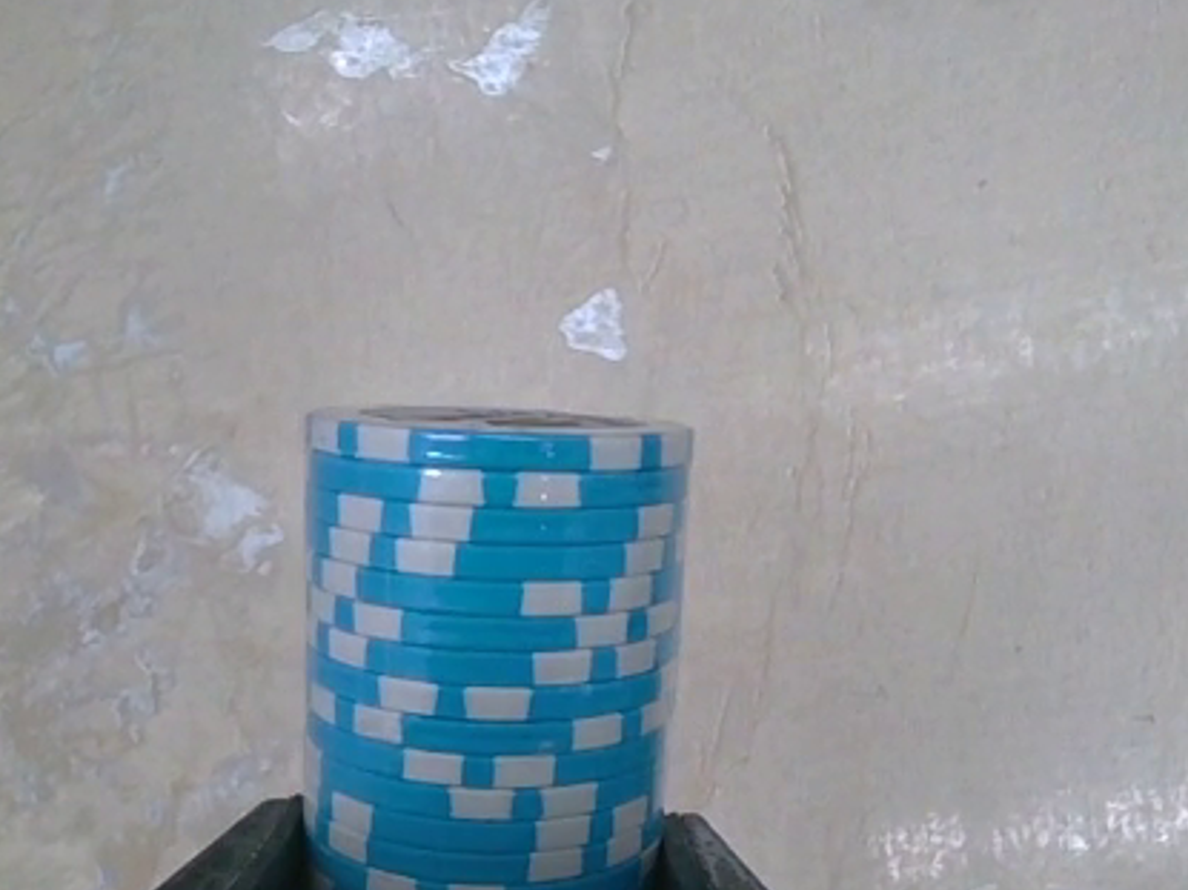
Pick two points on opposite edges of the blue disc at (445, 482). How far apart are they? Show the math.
Real size: about 3.7 cm
Edges: (309, 476), (681, 493)
Size in the image = sqrt((681 - 309)^2 + (493 - 476)^2) = 372 px
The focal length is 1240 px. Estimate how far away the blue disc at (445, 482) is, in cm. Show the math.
Distance = focal length * real size / size in the image = 1240 * 3.7 / 372 = 12.3 cm
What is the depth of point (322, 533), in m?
0.123
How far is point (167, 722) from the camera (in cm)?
34.7
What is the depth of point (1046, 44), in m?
0.287
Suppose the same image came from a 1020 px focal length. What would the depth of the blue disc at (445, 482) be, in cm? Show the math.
Distance = focal length * real size / size in the image = 1020 * 3.7 / 372 = 10.1 cm
